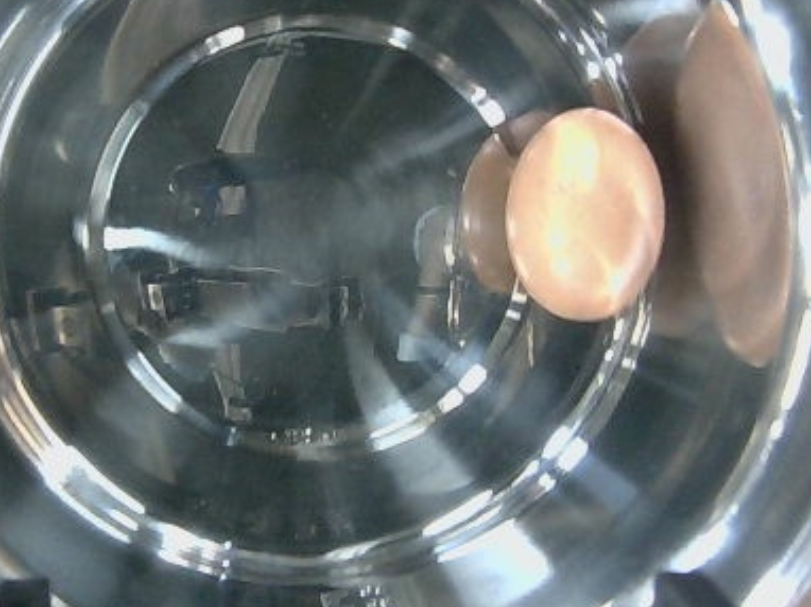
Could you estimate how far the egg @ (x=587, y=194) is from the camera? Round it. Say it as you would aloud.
Ten inches

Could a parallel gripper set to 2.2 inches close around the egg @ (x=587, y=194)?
Yep

